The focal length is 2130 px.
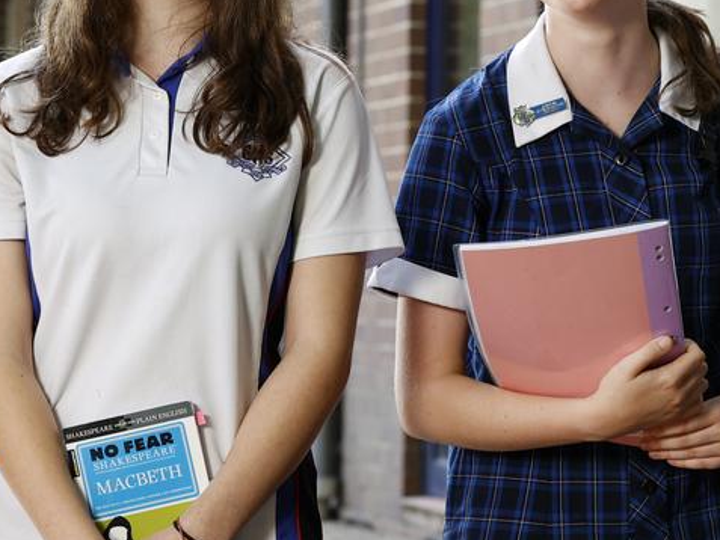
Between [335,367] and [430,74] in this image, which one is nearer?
[335,367]

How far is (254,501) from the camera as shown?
255 centimetres

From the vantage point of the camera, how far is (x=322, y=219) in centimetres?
262

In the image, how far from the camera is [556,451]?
2746 mm

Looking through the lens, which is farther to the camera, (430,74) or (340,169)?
(430,74)

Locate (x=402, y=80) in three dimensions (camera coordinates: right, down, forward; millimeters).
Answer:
(178, -799, 8943)

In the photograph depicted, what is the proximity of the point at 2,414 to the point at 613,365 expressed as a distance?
741mm

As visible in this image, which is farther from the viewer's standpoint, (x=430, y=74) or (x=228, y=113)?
(x=430, y=74)

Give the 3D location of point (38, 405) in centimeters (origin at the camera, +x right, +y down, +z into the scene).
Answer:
(-39, 16, 257)

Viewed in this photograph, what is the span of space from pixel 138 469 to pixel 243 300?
0.24m

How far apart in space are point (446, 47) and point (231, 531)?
21.3 ft

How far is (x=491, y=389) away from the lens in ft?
8.87

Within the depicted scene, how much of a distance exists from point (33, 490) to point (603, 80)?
2.98 ft

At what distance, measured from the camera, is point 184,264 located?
2.57 m

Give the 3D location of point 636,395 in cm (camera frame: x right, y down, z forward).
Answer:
(33, 15, 257)

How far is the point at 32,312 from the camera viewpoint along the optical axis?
8.62ft

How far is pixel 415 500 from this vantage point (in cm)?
875

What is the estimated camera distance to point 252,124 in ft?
8.54

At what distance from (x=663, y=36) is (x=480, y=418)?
58 centimetres

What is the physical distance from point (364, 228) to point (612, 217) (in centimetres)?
34

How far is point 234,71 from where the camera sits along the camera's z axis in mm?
2635
